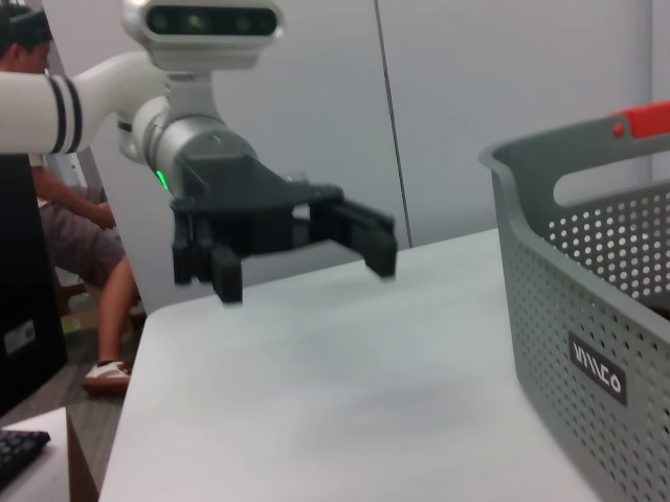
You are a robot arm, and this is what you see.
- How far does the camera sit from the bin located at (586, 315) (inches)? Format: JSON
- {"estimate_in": 13.5}
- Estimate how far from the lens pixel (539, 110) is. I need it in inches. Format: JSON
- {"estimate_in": 32.1}
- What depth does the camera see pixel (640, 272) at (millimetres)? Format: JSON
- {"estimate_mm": 532}
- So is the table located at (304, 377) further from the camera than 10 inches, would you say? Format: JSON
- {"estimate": true}
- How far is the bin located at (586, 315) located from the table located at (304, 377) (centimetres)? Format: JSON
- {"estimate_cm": 30.0}
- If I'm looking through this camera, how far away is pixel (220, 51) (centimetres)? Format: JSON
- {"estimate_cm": 40.9}
